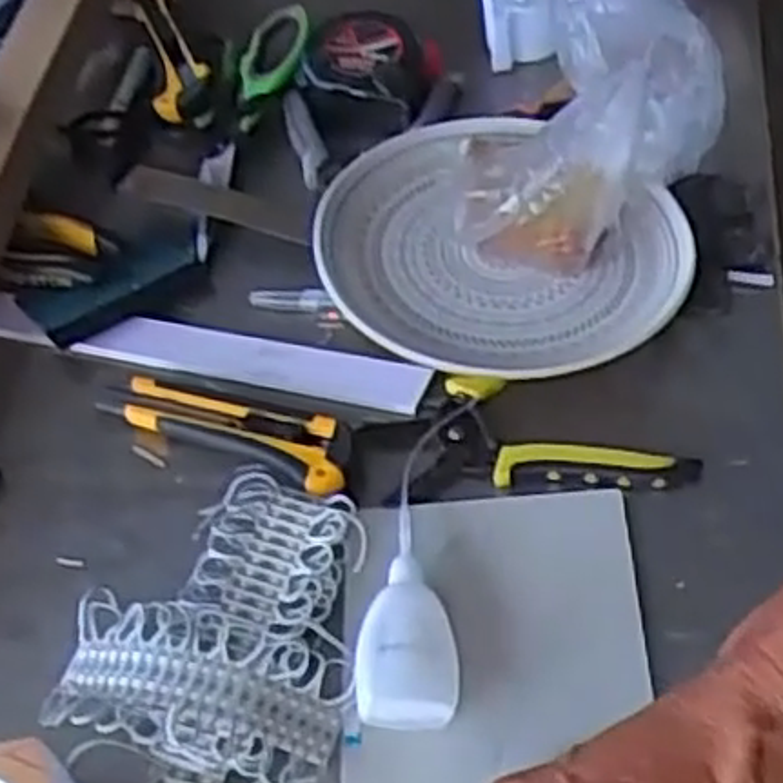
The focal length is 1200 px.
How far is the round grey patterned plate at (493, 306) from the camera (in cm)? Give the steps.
Edges: (311, 249), (695, 249)
True span ≈ 21.9 cm
Span in pixels = 695 - 311 = 384 px
Distance from the camera = focal length * true span / span in pixels = 1200 * 21.9 / 384 = 68.4 cm
